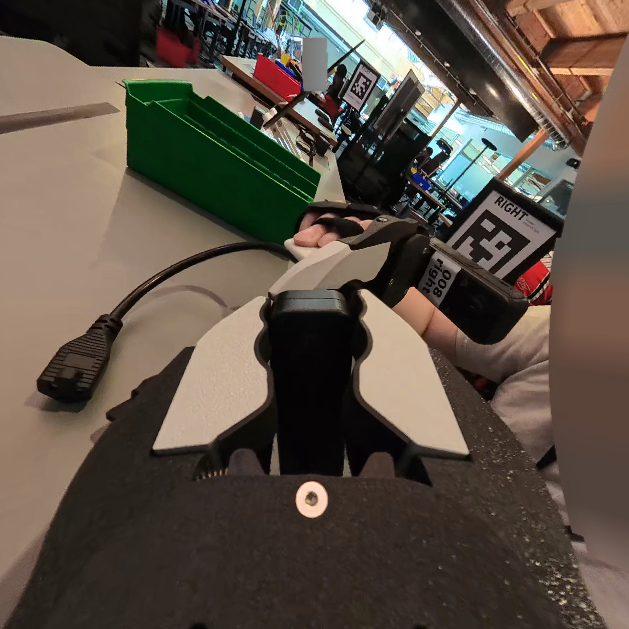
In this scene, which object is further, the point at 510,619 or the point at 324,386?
the point at 324,386

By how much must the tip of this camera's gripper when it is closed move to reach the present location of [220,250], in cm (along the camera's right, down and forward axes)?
(-10.1, -6.1, 14.2)

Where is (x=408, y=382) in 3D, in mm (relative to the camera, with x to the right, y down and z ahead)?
(28, 20, 79)

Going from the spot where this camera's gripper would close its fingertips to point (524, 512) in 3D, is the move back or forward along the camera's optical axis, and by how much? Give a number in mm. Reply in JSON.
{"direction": "back", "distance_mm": 92}

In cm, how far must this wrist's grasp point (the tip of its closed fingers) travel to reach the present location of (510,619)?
12.2

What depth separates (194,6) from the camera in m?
3.425

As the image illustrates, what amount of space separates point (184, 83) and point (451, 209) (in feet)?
18.061

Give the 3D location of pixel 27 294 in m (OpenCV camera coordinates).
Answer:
(-0.223, -0.015, 0.205)

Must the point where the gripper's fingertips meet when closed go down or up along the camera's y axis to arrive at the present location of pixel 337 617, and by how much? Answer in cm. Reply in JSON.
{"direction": "down", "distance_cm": 5.1}

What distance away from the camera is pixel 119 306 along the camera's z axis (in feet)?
0.698

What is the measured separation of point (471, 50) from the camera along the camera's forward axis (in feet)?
14.442

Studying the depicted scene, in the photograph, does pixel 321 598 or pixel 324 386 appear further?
pixel 324 386

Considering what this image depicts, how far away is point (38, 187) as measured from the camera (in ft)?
0.901

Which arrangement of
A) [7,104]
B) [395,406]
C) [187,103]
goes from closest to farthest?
[395,406]
[7,104]
[187,103]

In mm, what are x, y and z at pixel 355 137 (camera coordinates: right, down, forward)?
(292, -1248, 1857)

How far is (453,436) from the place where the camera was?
0.065 metres

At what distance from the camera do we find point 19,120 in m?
0.323

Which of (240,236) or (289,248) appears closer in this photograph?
(289,248)

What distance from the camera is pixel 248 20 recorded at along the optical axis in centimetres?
462.9

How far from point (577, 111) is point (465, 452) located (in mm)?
7281

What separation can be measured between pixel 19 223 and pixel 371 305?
32.5 centimetres

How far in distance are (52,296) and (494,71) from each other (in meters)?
6.777

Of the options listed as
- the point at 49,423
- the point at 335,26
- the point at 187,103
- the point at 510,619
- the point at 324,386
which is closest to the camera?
the point at 510,619

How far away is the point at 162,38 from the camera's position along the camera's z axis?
318.0 centimetres

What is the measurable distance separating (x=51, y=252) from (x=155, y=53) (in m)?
4.844

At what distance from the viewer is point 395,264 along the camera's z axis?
20.0 centimetres

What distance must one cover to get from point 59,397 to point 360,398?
0.201 meters
